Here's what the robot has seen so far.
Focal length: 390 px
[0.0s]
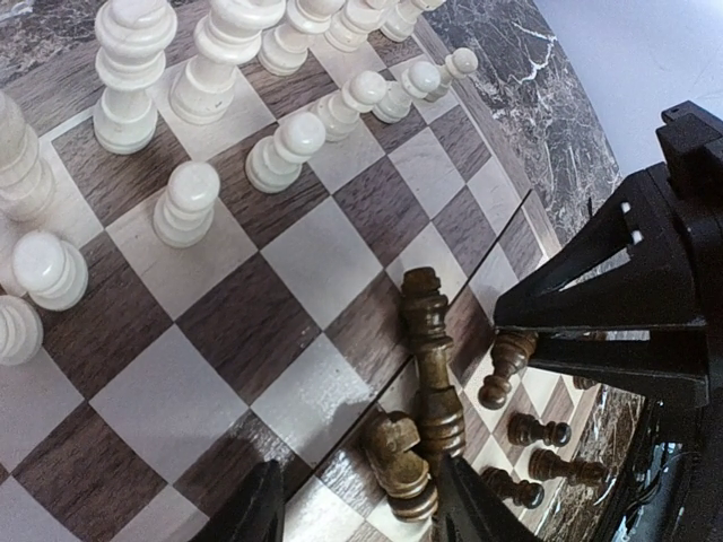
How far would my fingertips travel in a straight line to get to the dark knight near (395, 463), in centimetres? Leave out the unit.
1.6

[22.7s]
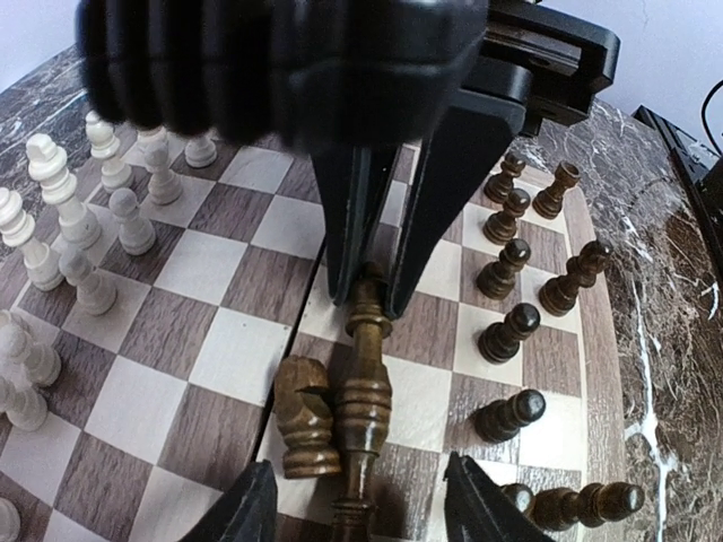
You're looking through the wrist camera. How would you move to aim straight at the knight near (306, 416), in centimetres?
left: 1.5, up: 0.8

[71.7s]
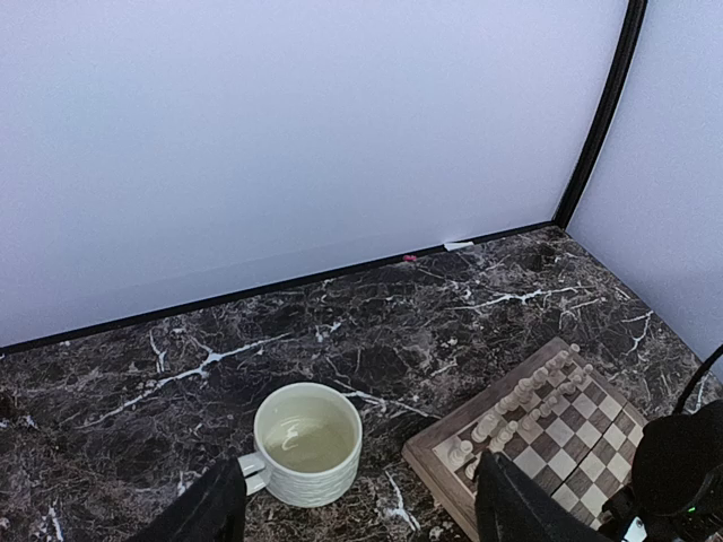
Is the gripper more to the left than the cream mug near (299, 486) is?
no

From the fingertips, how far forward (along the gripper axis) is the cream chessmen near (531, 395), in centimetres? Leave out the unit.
25.3

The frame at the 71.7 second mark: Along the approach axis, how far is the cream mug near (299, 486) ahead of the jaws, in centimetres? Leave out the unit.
12.6

